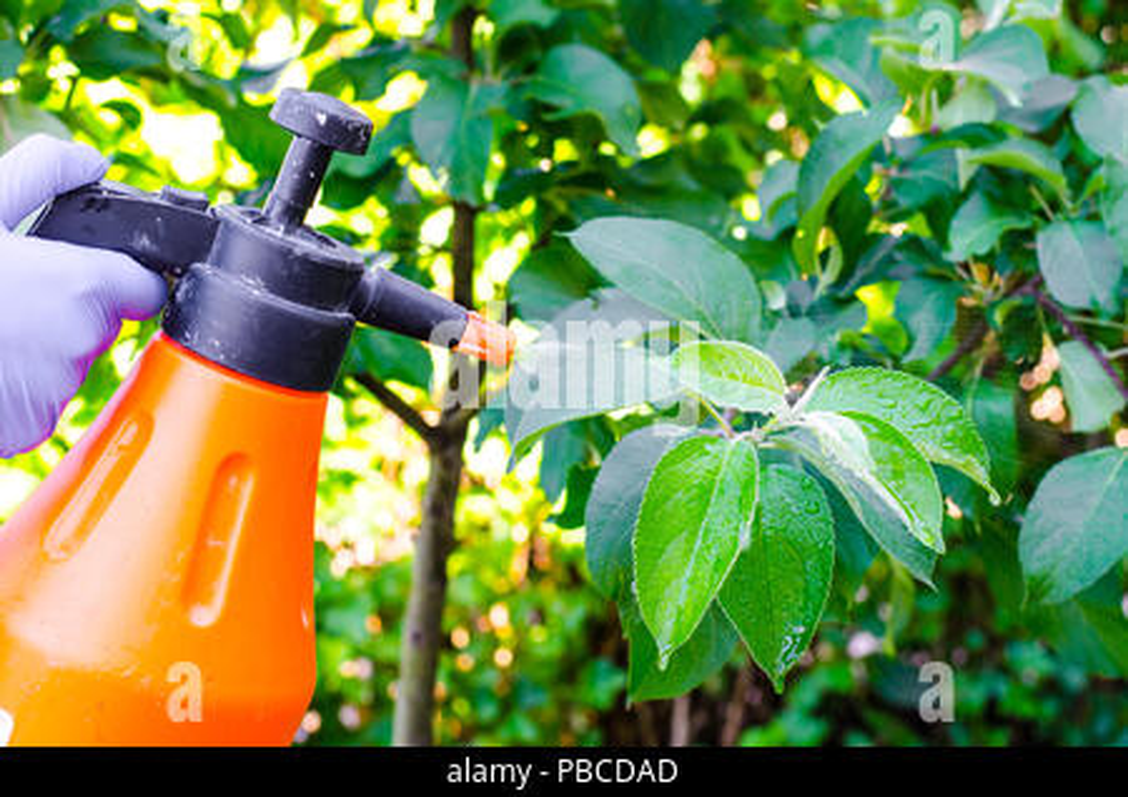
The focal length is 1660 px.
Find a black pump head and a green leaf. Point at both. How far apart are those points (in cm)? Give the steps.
Black pump head: at (266, 261), depth: about 63.6 cm
Green leaf: at (690, 532), depth: about 59.9 cm
Offset in the image plane: about 18.9 cm
Depth offset = 63.6 - 59.9 = 3.7 cm
Total distance = sqrt(offset in the image plane^2 + depth offset^2) = sqrt(18.9^2 + 3.7^2) = 19.3 cm
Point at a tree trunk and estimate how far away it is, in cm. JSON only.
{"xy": [437, 494], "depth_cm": 109.6}
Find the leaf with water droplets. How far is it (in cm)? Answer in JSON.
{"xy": [783, 572], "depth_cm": 63.6}
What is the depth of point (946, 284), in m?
0.862
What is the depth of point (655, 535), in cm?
60.0
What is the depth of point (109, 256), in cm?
66.3
